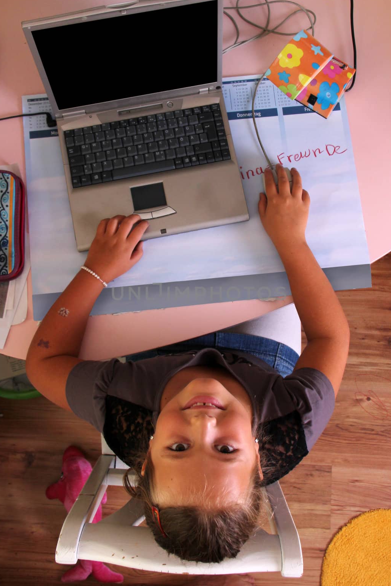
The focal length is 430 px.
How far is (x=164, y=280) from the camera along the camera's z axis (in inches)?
31.6

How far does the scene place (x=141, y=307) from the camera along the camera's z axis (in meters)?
0.80

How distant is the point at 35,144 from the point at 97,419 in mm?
541

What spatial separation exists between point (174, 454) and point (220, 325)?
0.24m

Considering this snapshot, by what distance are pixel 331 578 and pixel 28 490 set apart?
0.96 metres

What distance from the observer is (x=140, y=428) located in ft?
2.53

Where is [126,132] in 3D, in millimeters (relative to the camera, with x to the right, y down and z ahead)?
(-128, -299, 805)

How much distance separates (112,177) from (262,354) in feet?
1.56

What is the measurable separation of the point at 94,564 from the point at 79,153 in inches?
46.1

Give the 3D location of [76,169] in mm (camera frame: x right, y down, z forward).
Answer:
(-220, -228, 801)

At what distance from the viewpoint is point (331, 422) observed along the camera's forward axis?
1.38 m

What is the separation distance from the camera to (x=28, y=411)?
141cm

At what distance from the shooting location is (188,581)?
51.2 inches

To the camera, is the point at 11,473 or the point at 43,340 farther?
the point at 11,473

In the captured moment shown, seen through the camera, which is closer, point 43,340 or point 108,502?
point 43,340

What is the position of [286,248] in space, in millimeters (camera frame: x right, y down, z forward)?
(165, -81, 784)

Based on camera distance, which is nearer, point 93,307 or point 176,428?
point 176,428

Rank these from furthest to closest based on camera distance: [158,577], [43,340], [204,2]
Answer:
1. [158,577]
2. [43,340]
3. [204,2]

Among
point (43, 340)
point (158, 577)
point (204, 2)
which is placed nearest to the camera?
point (204, 2)

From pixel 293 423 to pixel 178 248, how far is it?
1.24 feet

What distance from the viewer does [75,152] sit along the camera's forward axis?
80cm

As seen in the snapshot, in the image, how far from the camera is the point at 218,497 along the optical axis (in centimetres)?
65

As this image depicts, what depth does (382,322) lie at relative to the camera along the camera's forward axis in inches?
55.3
